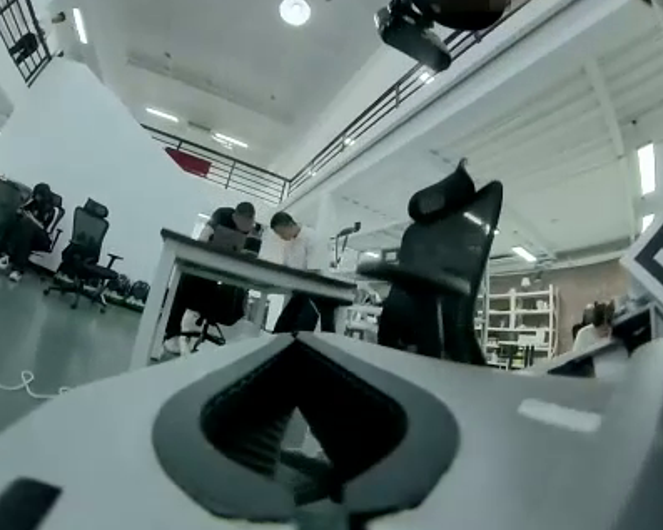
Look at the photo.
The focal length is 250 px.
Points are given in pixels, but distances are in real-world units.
<question>how far is it the spot at pixel (313, 59) to the spot at pixel (221, 50)</question>
<answer>Straight line: 2.23m.</answer>
<question>Find the distance between the spot at pixel (359, 24) and the camera.</question>
<answer>It's roughly 3.58m from the lens.</answer>
<question>Find the difference in distance from the camera, the spot at pixel (221, 50) versus the spot at pixel (62, 191).</question>
<answer>The spot at pixel (221, 50) is 1.94m farther back.</answer>
<question>camera to the spot at pixel (313, 59) distance pls</question>
<answer>Somewhere near 4.42m.</answer>
